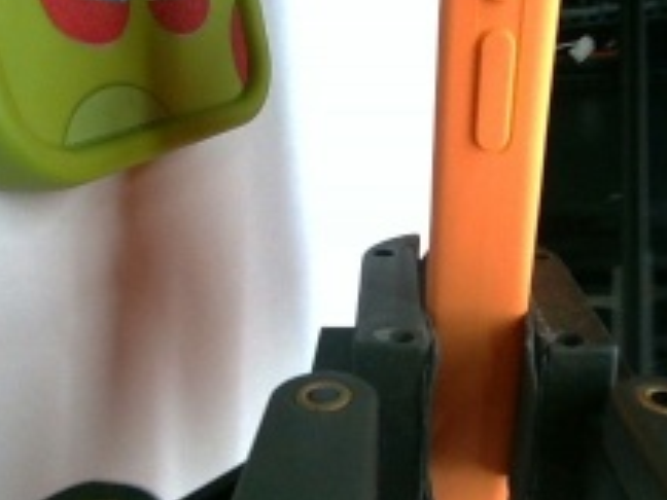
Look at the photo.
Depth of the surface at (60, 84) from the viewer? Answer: 10.3 centimetres.
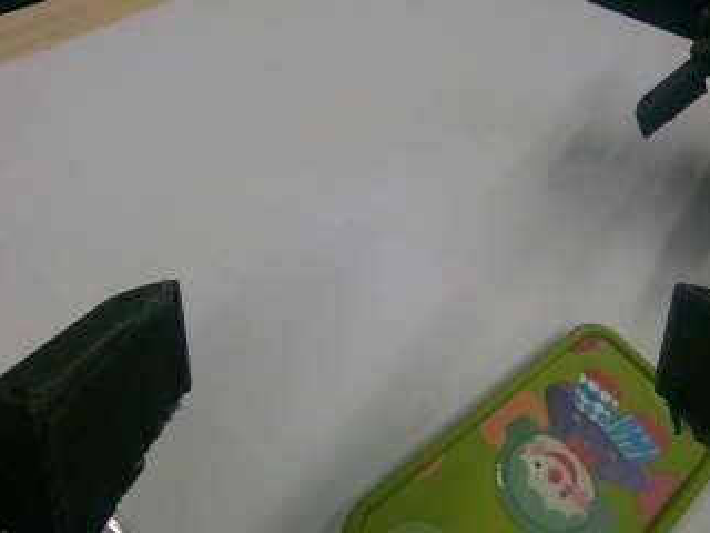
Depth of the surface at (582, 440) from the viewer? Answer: 18.4 centimetres.
